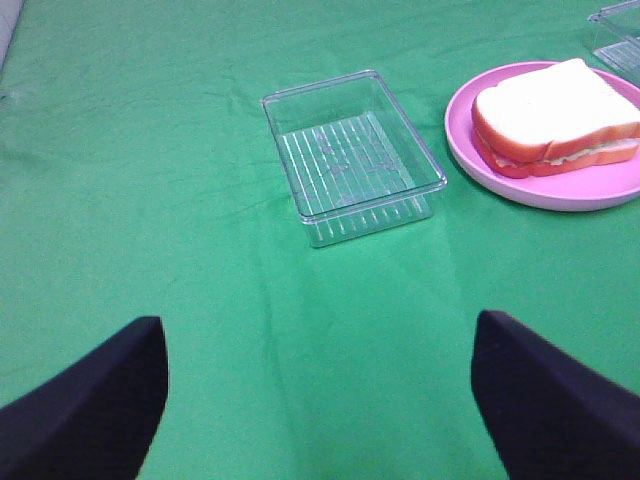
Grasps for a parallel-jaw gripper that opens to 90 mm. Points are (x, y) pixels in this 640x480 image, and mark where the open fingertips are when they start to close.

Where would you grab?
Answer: [[378, 147], [426, 131]]

